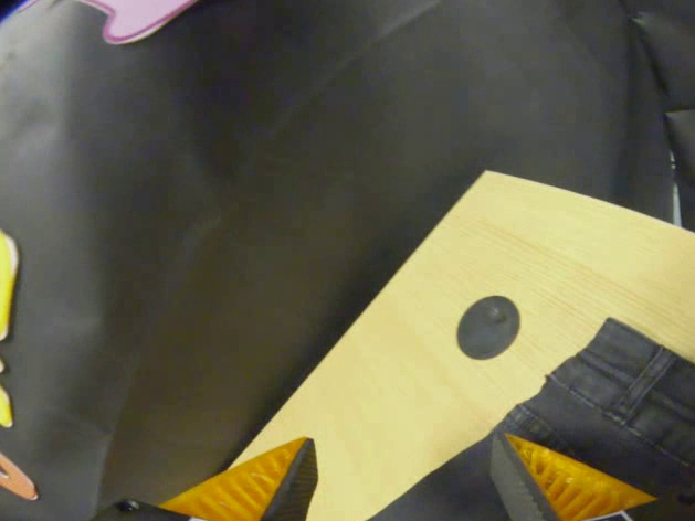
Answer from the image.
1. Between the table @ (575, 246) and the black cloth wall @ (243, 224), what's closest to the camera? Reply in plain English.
The table @ (575, 246) and the black cloth wall @ (243, 224) differ in depth, and the closer of them is the table.
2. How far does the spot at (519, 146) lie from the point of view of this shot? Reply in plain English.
The range from the camera to the spot at (519, 146) is 36.6 cm.
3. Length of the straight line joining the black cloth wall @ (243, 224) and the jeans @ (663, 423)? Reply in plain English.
The direct distance between the black cloth wall @ (243, 224) and the jeans @ (663, 423) works out to 34.5 cm.
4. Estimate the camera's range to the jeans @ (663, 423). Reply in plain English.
From the lens, the jeans @ (663, 423) is about 9.4 cm away.
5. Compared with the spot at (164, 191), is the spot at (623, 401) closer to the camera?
yes
